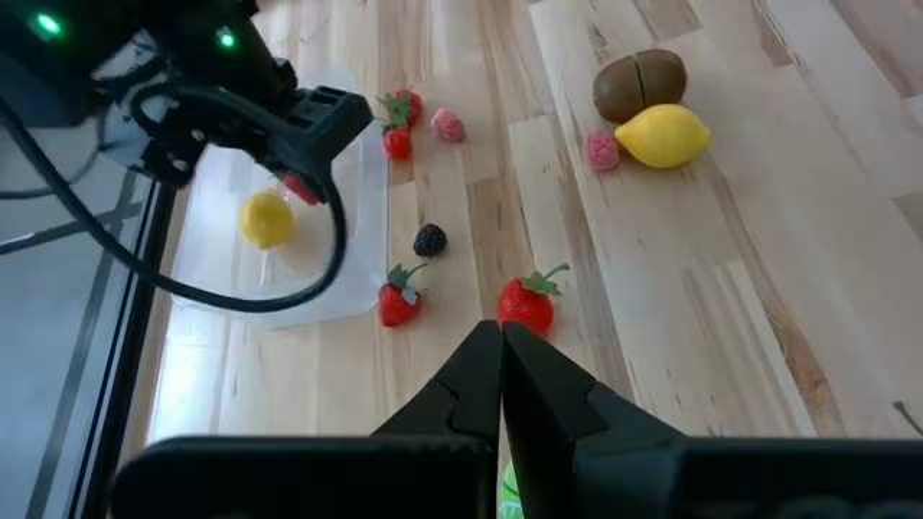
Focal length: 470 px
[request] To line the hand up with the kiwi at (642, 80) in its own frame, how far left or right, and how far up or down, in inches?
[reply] right by 4.5, then up by 2.6
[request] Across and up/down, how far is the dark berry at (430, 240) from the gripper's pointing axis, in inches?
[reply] left by 1.5, then down by 1.9
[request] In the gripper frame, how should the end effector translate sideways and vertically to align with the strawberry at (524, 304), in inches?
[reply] right by 1.0, then down by 2.7
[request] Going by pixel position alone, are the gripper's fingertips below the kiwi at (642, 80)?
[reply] yes
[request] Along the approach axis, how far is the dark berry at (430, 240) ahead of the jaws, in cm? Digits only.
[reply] 23.8
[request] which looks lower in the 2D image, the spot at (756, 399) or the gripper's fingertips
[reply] the spot at (756, 399)
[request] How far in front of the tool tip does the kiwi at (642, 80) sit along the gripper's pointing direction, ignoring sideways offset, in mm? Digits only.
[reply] 255
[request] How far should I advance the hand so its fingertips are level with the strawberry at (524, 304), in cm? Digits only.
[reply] 17.1
